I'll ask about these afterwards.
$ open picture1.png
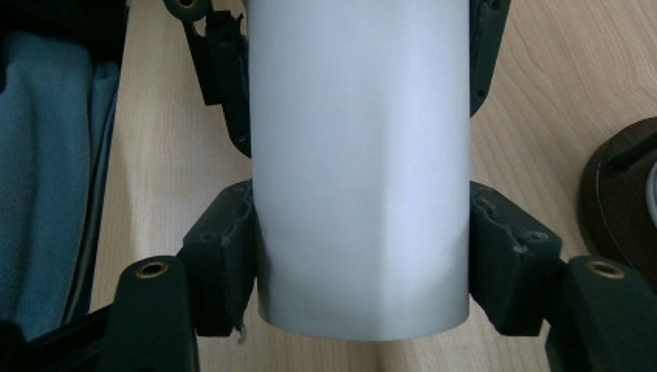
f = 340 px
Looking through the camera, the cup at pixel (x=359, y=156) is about 2.6 in away.
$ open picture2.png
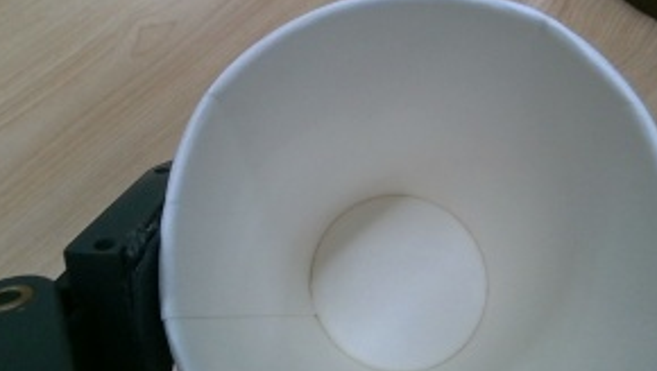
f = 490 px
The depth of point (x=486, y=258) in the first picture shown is 2.9 in.
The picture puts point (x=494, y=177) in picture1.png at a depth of 6.8 in.
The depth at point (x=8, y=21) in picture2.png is 7.7 in.
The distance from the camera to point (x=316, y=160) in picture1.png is 2.7 in.
